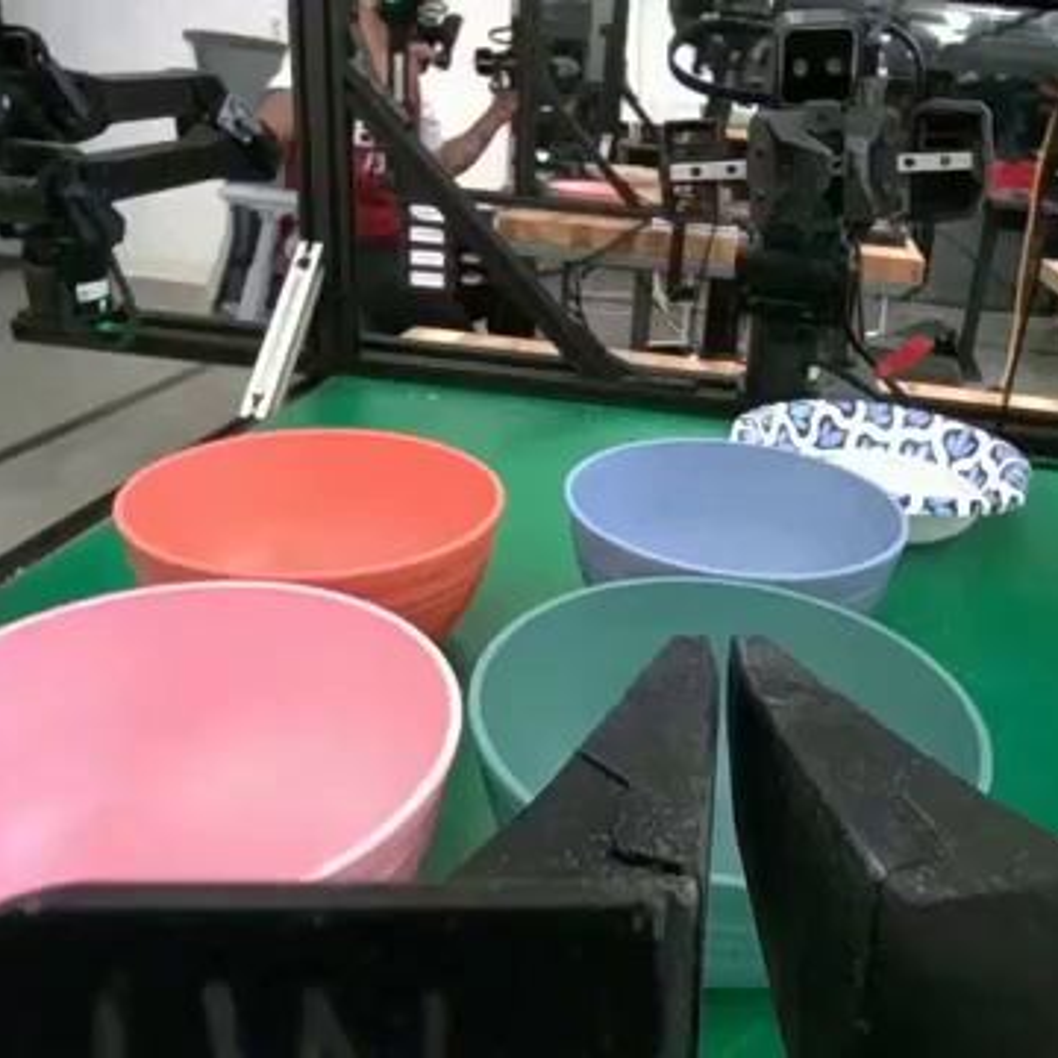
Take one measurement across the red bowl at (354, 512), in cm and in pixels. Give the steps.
True span ≈ 15.6 cm
Edges: (128, 482), (492, 549)
Apparent span = √((492 - 128)² + (549 - 482)²) = 370 px
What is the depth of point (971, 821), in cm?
6.5
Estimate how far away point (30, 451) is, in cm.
279.4
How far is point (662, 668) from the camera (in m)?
0.10
